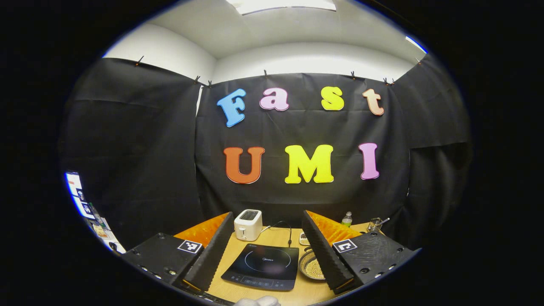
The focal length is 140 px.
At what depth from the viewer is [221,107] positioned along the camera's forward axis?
1027 mm

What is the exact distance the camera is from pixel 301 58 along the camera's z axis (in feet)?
3.972

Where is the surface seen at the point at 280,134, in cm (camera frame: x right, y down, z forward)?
(6.8, -16.4, 92.9)

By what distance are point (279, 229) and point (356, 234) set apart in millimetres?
838

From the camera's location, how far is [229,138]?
0.989 meters

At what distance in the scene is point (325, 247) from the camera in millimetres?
68

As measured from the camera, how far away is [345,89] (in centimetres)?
83.0

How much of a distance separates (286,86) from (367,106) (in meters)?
0.666

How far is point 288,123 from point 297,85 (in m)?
0.366

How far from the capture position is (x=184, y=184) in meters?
0.829

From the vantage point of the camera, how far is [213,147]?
3.251 feet

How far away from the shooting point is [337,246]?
0.062 metres

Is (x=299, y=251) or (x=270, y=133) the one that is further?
(x=270, y=133)

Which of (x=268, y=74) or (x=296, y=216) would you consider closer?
(x=296, y=216)

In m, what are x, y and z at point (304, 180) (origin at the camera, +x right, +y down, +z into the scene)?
(0.231, 0.191, 0.878)

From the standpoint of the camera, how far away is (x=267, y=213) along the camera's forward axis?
0.898 m

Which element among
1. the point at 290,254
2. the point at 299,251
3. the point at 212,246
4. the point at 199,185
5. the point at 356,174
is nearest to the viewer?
the point at 212,246

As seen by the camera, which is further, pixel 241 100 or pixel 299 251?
pixel 241 100

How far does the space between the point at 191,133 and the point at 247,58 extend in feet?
4.701

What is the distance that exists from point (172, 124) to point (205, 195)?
0.673 meters

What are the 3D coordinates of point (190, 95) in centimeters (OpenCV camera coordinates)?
(-70.0, -59.3, 93.5)

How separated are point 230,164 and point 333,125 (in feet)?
2.611

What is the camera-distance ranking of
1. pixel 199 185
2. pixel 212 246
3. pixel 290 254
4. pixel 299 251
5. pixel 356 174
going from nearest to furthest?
pixel 212 246 → pixel 290 254 → pixel 299 251 → pixel 356 174 → pixel 199 185
